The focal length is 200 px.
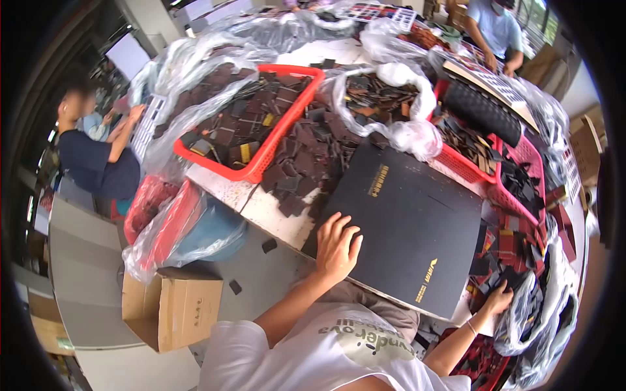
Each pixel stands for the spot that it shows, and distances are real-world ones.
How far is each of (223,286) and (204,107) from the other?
1129 millimetres

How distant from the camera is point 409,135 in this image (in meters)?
0.45

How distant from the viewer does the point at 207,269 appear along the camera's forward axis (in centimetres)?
106.9

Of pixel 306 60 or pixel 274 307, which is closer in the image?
pixel 274 307

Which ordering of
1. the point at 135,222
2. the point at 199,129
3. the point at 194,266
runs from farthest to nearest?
the point at 194,266, the point at 135,222, the point at 199,129

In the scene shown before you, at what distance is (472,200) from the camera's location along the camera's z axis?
1.412 ft

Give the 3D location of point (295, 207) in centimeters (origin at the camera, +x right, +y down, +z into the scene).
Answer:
(-3.6, 2.5, 51.7)

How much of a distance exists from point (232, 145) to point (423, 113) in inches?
21.69

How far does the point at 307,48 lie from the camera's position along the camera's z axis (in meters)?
0.90

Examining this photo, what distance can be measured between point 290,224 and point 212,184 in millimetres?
296

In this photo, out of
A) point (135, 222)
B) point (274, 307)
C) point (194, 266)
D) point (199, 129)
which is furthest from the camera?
point (194, 266)

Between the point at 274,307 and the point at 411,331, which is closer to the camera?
the point at 274,307

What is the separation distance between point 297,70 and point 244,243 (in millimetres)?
1016

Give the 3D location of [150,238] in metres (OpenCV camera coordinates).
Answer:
(-0.626, 0.161, 0.597)

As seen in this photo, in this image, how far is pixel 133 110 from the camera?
26.57 inches

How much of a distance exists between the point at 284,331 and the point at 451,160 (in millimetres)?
621

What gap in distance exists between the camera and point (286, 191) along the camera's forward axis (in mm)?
533

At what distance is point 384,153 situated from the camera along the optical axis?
50.1cm

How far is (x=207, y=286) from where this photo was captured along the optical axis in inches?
40.09

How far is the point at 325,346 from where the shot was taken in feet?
0.71

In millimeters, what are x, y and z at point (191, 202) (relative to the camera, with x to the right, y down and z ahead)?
(-498, 22, 743)

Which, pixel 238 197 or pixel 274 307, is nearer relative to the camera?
pixel 274 307

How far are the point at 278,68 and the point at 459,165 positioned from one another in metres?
0.69
